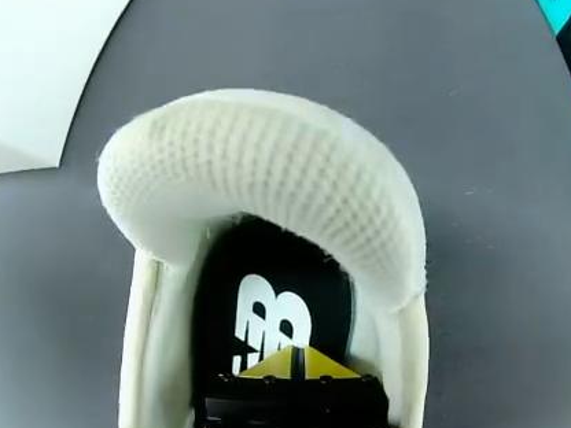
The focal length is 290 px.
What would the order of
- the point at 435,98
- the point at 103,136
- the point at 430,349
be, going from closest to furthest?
the point at 430,349, the point at 435,98, the point at 103,136

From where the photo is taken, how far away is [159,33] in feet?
0.592

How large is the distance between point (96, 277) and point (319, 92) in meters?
0.173

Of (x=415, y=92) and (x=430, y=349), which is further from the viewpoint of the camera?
(x=415, y=92)

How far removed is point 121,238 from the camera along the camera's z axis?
15.3 centimetres

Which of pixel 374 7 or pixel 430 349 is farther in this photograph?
pixel 374 7

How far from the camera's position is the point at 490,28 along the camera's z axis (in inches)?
5.97

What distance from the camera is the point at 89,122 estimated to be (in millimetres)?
174

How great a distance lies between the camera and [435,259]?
0.131 metres

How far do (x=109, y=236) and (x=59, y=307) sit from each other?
0.239ft

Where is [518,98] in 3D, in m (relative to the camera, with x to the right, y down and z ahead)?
(0.156, -0.086, 0.140)

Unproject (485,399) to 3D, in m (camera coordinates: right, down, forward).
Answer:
(0.116, 0.105, 0.113)

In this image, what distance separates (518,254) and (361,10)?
0.616 ft

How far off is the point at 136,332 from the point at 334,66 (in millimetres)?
164

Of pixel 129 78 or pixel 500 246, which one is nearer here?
pixel 500 246

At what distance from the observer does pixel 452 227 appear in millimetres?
133

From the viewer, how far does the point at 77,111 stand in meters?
0.178

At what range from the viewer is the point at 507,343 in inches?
4.62

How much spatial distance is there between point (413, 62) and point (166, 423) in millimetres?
214

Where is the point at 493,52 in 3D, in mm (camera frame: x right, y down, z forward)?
(148, -124, 148)

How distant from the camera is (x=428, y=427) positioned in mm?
114

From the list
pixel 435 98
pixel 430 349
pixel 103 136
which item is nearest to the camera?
pixel 430 349

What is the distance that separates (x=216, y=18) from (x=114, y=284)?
194 millimetres
